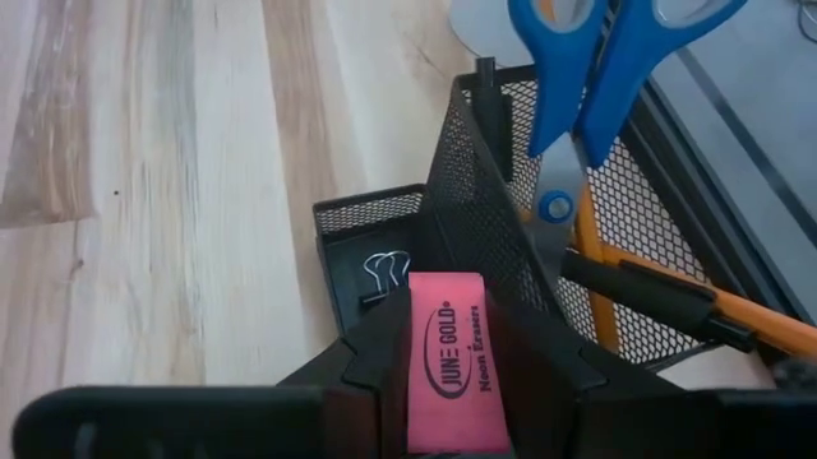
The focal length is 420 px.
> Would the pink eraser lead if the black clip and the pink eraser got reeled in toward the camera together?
yes
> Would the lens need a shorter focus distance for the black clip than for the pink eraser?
no
